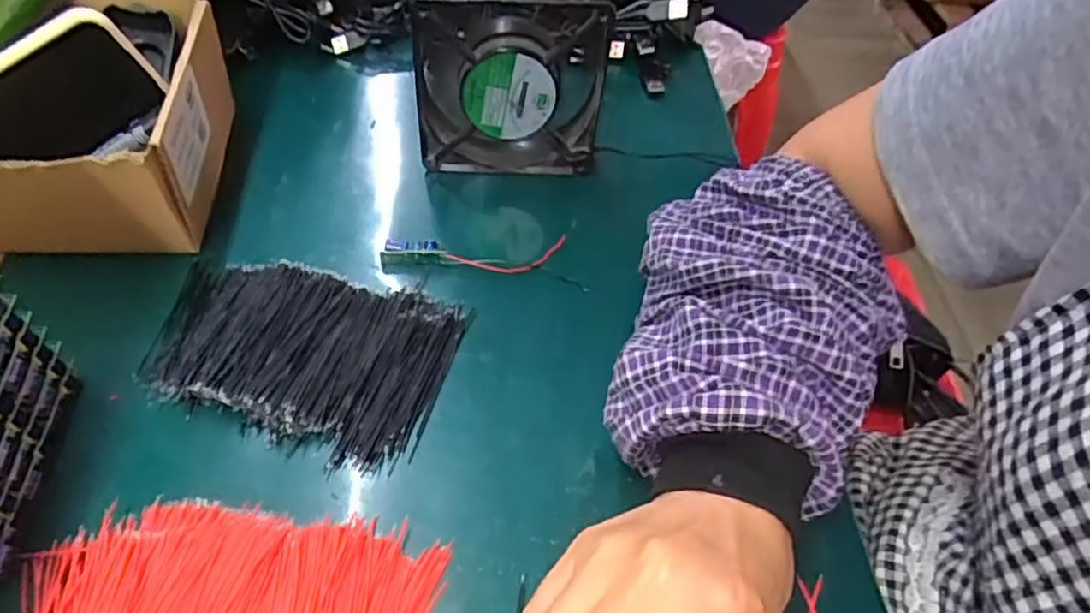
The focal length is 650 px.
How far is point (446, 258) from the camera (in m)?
0.41
